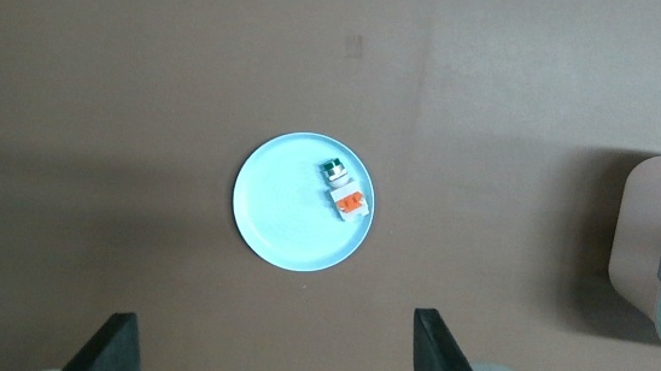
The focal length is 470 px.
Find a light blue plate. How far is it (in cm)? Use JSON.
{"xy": [292, 224], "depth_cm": 62.8}
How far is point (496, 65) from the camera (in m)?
0.606
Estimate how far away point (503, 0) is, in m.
0.600
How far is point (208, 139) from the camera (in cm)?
62.4
